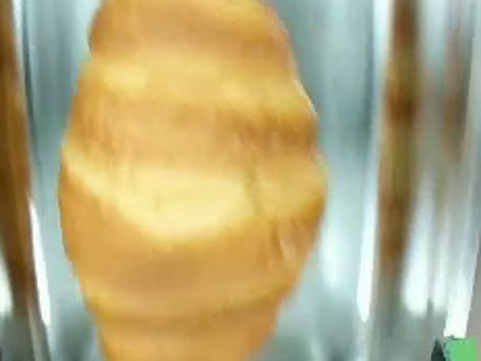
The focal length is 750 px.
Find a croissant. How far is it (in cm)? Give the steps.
Pixel: (191, 171)
Edge pixels: (63, 148), (321, 211)
Apparent size = sqrt((321 - 63)^2 + (211 - 148)^2) = 266 px
Actual size: about 6.4 cm
Distance from the camera = focal length * actual size / apparent size = 750 * 6.4 / 266 = 18.0 cm
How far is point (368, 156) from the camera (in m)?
0.211
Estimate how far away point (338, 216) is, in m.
0.218
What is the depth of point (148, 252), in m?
0.170
